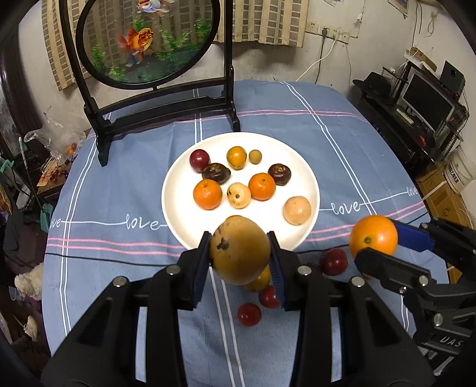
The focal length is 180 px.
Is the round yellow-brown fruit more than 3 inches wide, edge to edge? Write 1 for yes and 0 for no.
0
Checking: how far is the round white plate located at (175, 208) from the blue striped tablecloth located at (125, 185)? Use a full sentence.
The distance from the round white plate to the blue striped tablecloth is 5.4 inches.
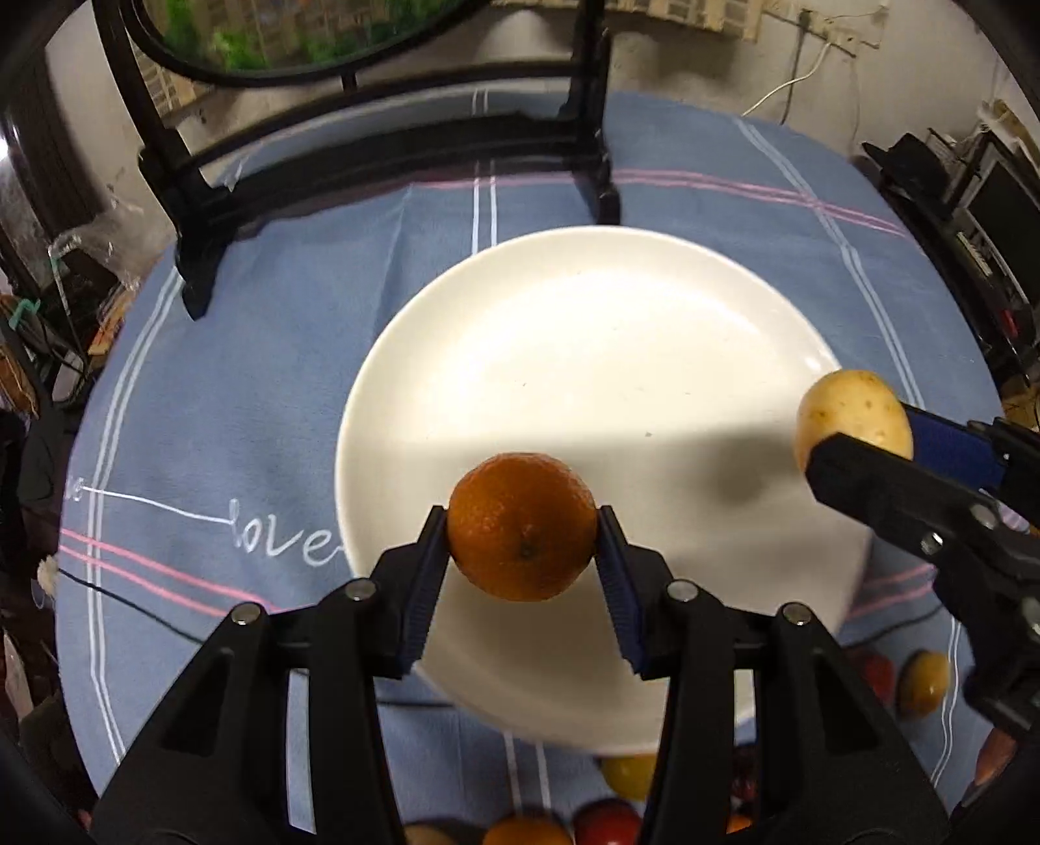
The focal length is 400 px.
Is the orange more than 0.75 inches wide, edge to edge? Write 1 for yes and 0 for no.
1
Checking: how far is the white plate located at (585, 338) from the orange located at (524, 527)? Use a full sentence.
The distance from the white plate to the orange is 5.2 inches.
